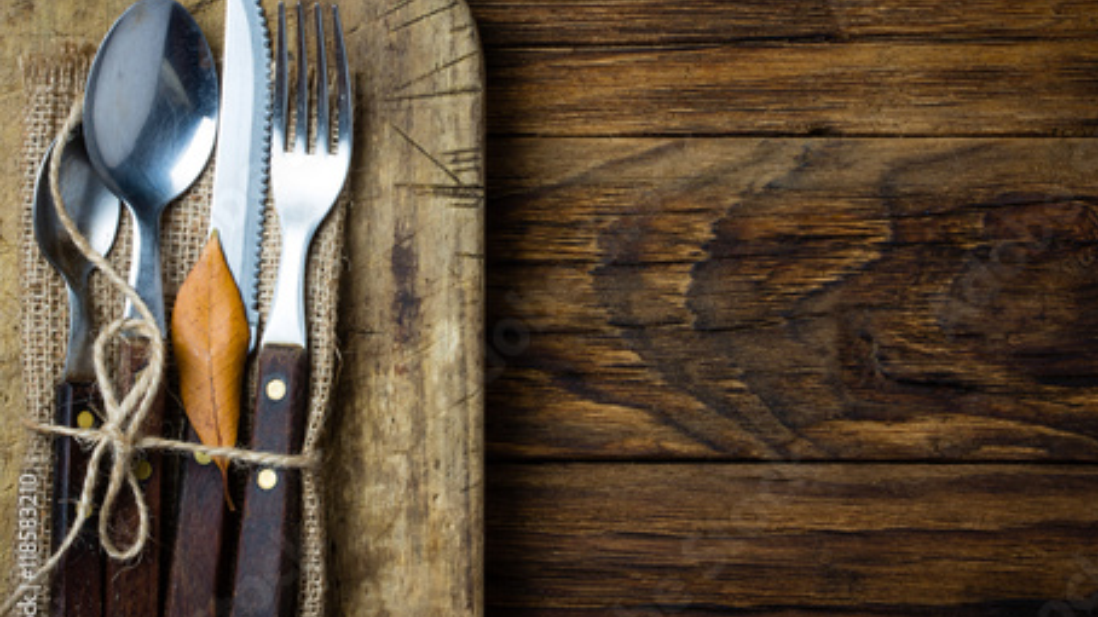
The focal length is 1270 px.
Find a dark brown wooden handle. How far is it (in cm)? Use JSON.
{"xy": [269, 519], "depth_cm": 36.7}
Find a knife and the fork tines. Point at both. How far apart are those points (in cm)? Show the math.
Knife: pixel (218, 337), depth ≈ 37.6 cm
Fork tines: pixel (303, 88), depth ≈ 38.9 cm
Difference in the image plane ≈ 7.9 cm
Depth difference = 38.9 - 37.6 = 1.3 cm
Distance = √(difference in the image plane² + depth difference²) = √(7.9² + 1.3²) = 8.0 cm
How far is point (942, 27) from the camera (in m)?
0.431
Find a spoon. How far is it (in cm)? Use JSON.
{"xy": [148, 180], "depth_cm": 38.8}
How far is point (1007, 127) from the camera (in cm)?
42.8
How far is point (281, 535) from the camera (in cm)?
36.5
